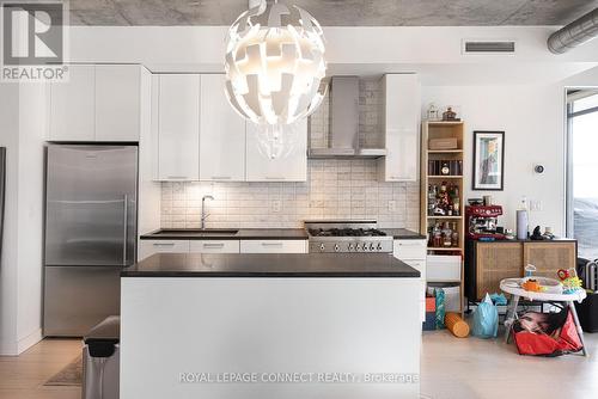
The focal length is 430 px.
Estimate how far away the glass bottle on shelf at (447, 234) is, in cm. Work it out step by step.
Opposite edges: (446, 221), (446, 246)
Real span ≈ 28.8 cm
Span in pixels = 246 − 221 = 25 px
Distance = focal length × real span / span in pixels = 430 × 28.8 / 25 = 495.4 cm
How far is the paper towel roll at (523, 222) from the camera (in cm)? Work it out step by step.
Opposite edges: (522, 209), (522, 240)
Real span ≈ 35.8 cm
Span in pixels = 240 − 209 = 31 px
Distance = focal length × real span / span in pixels = 430 × 35.8 / 31 = 496.6 cm
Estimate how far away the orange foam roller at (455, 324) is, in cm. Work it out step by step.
Opposite edges: (446, 312), (467, 336)
Real span ≈ 32.9 cm
Span in pixels = √((467 − 446)² + (336 − 312)²) = 32 px
Distance = focal length × real span / span in pixels = 430 × 32.9 / 32 = 442.1 cm
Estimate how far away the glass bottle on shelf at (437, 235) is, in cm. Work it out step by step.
Opposite edges: (435, 223), (438, 247)
Real span ≈ 27.6 cm
Span in pixels = √((438 − 435)² + (247 − 223)²) = 24 px
Distance = focal length × real span / span in pixels = 430 × 27.6 / 24 = 494.5 cm
